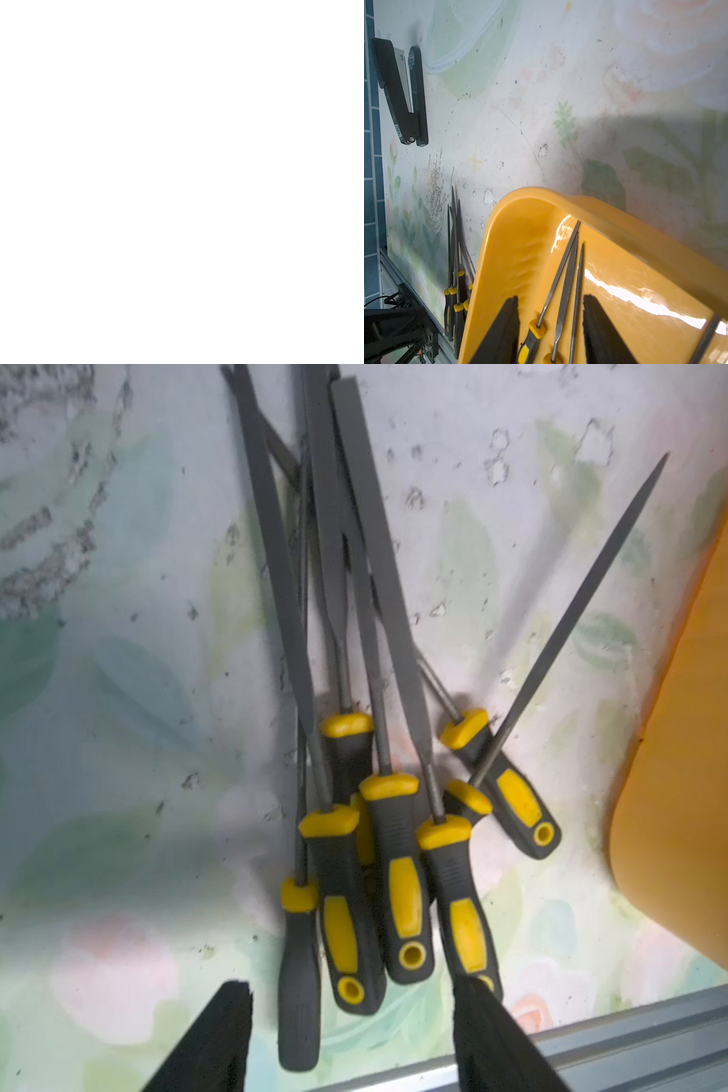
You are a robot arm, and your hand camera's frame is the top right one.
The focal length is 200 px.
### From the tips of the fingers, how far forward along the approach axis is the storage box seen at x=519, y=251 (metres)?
0.067 metres

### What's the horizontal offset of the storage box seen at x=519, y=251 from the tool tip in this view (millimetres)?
21 millimetres left

